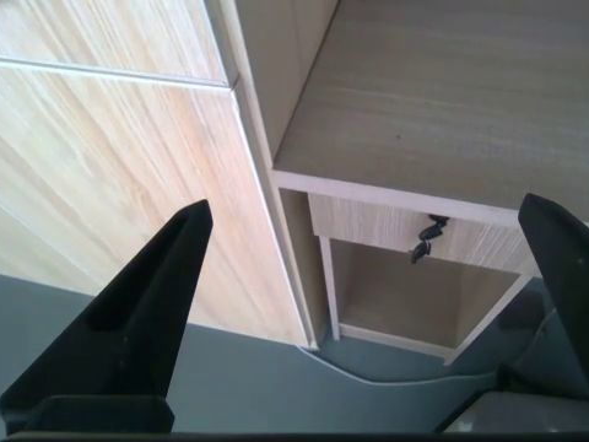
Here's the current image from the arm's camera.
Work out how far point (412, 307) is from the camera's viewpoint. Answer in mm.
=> 927 mm.
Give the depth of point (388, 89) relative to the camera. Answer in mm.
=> 458 mm.
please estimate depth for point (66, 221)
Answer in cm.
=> 62.7 cm.
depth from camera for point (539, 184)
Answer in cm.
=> 36.9 cm.
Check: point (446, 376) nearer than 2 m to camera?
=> Yes.
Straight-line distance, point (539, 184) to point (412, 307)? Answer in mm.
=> 610 mm.
